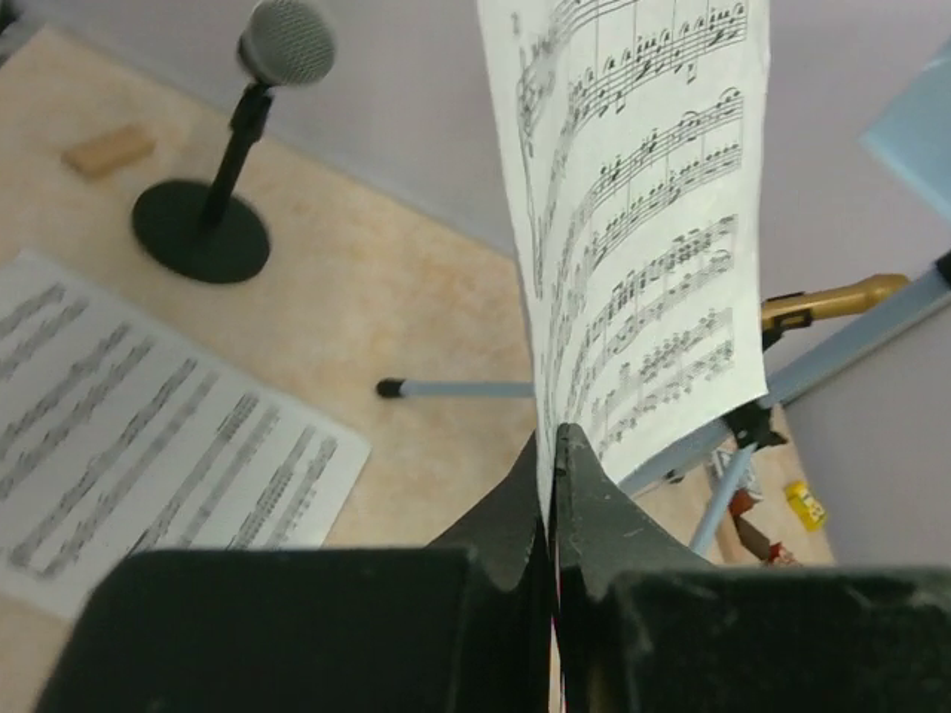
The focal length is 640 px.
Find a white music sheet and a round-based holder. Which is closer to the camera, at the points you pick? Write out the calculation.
White music sheet: at (109, 449), depth ≈ 43.4 cm
Round-based holder: at (213, 253), depth ≈ 56.1 cm
Compare the depths: 43.4 < 56.1
Closer to the camera: white music sheet
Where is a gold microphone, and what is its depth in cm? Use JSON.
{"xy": [791, 311], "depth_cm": 74.9}
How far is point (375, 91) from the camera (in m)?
0.71
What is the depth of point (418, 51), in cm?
67.9
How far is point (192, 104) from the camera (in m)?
0.66
